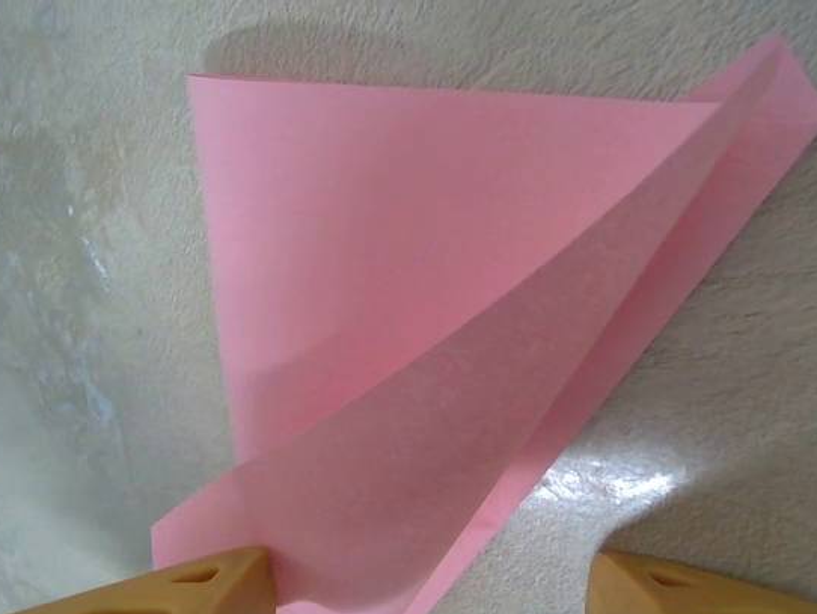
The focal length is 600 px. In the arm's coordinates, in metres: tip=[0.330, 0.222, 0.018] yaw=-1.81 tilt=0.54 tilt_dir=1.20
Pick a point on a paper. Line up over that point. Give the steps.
Paper: at (448, 264)
Spot straight below the gripper: (449, 558)
Gap right in the picture ≈ -0.002 m
Gap up in the picture ≈ 0.049 m
Picture right, in the arm's axes = (cos(yaw), sin(yaw)) = (cos(-1.81), sin(-1.81)) = (-0.237, -0.972)
Picture up, in the arm's axes = (-sin(yaw), cos(yaw)) = (0.972, -0.237)
Move = gap right · picture right + gap up · picture up = -0.002 · (-0.237, -0.972) + 0.049 · (0.972, -0.237) = (0.048, -0.010) m
New position = tip + move = (0.330, 0.222) + (0.048, -0.010) = (0.378, 0.212) m
Length of the move = √(0.048² + (-0.010)²) = 0.049 m
Already lined up (within 0.02 m)? 0.049 ≥ 0.02, so no
